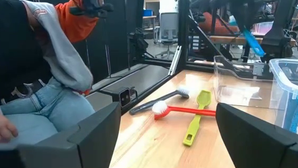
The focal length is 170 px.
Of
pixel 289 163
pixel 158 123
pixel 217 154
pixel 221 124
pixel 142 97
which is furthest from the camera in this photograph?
pixel 142 97

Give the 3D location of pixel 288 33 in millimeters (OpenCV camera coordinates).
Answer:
(467, -169, 558)

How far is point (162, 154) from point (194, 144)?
0.072 m

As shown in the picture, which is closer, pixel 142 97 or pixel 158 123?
pixel 158 123

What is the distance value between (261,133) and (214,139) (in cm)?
31.5

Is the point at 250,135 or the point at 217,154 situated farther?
the point at 217,154

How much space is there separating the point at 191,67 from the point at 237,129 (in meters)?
0.765

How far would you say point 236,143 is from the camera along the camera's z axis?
0.273 ft

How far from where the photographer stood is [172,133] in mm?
377

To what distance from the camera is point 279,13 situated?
545 mm

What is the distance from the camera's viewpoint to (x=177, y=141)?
1.165ft

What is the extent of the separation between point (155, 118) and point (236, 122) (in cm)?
35.7

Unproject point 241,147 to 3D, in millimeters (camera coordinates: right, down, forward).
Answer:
(44, 30, 79)

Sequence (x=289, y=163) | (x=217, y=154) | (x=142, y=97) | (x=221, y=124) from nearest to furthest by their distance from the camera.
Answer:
(x=289, y=163) → (x=221, y=124) → (x=217, y=154) → (x=142, y=97)

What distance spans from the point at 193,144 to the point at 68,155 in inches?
12.93

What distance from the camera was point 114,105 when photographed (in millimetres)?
99

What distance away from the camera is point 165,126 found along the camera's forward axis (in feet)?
1.329

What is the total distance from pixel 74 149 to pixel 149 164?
0.276 m

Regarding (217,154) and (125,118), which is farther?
(125,118)

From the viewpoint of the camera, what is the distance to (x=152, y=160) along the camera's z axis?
12.25 inches

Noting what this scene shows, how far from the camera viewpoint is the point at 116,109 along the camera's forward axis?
9.7 centimetres

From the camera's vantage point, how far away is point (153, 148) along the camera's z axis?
0.339 m

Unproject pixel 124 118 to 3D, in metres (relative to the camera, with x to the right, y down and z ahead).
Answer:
(-0.064, 0.089, 0.443)
